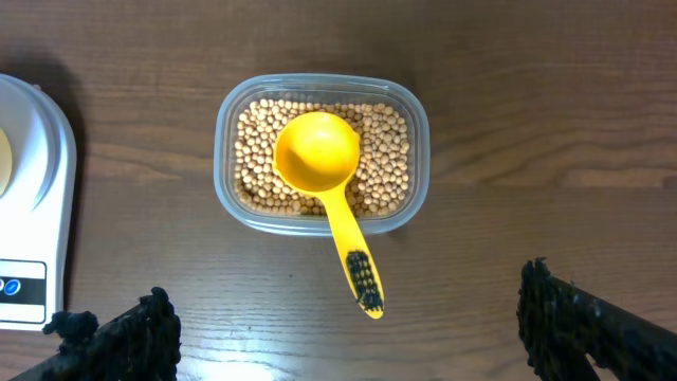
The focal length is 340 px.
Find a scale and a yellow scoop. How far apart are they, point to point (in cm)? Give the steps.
Scale: at (36, 197), depth ≈ 28.6 cm
Yellow scoop: at (315, 160), depth ≈ 26.9 cm
Offset in the image plane ≈ 23.8 cm
Depth offset = 28.6 - 26.9 = 1.7 cm
Straight-line distance = √(offset in the image plane² + depth offset²) = √(23.8² + 1.7²) = 23.9 cm
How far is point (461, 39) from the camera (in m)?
0.35
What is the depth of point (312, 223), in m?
0.25
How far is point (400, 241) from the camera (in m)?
0.33
